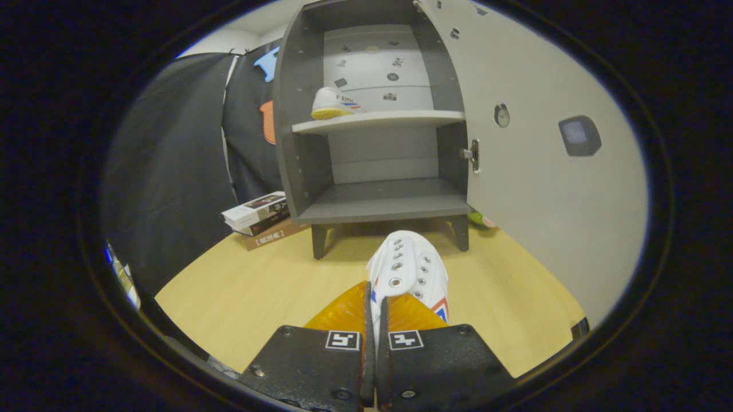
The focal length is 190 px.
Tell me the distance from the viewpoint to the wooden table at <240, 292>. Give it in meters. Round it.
Measured from the camera, the wooden table at <240, 292> is 0.25 m away.
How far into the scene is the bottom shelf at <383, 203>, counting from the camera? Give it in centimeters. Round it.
Relative to the camera, the bottom shelf at <383, 203> sits at a depth of 34 cm.
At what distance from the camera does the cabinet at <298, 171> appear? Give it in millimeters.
The cabinet at <298, 171> lies at roughly 317 mm from the camera.
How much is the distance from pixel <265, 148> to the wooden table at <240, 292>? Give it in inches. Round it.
The direct distance between pixel <265, 148> and the wooden table at <240, 292> works out to 32 in.
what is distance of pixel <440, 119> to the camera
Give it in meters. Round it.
Seen from the camera, pixel <440, 119> lies at a depth of 0.29 m.
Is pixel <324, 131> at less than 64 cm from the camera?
Yes.
